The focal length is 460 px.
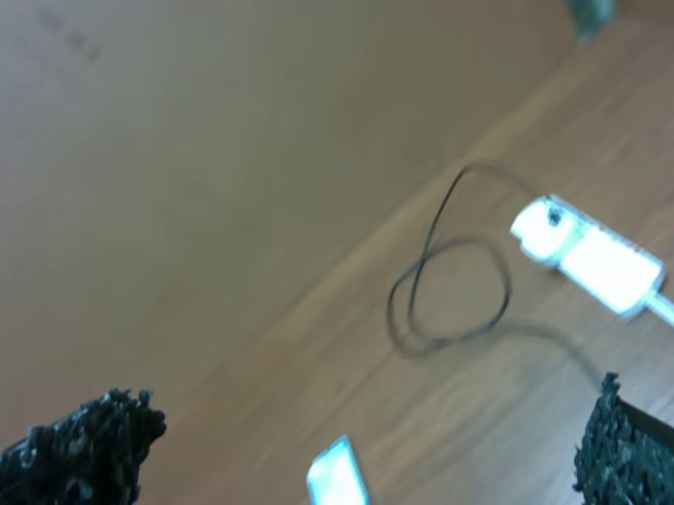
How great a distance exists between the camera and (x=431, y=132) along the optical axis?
2.672 ft

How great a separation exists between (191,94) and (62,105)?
0.572ft

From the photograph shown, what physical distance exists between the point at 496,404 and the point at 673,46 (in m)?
0.592

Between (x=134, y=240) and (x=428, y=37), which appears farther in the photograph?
(x=134, y=240)

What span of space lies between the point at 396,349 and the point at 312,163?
347 millimetres

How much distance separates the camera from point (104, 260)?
79.5 cm

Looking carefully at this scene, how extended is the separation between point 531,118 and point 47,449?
0.829m

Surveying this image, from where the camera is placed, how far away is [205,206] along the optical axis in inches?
31.10

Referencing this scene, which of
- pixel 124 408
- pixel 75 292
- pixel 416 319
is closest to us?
pixel 124 408

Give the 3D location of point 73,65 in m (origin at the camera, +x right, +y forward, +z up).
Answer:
(-0.357, 0.641, 0.256)

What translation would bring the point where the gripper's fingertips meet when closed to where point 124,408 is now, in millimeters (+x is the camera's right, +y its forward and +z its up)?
(-47, -6, 5)

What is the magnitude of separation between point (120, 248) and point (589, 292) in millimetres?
719

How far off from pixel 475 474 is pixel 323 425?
10.18 inches

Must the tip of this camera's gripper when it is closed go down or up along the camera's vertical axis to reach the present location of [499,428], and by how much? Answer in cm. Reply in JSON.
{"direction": "down", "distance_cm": 16.8}

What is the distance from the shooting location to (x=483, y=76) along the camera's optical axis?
0.782m

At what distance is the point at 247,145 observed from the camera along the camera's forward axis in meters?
0.752

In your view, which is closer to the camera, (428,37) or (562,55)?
(428,37)

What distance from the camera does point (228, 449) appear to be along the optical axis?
80.6 centimetres

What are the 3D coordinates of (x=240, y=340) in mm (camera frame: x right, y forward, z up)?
(-195, 951, -180)

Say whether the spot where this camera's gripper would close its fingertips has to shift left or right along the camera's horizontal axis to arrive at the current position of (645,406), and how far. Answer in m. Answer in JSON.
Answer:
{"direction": "right", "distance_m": 0.296}

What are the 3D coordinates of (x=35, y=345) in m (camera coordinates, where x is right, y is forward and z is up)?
(-0.535, 0.847, -0.166)

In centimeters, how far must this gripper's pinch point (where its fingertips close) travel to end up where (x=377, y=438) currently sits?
56.4

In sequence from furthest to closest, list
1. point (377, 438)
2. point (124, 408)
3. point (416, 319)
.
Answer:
point (416, 319), point (377, 438), point (124, 408)

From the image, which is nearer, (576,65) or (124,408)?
(124,408)

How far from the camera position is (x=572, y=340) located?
0.507 metres

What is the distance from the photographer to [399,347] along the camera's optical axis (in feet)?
2.211

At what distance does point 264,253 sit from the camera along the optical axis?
2.825ft
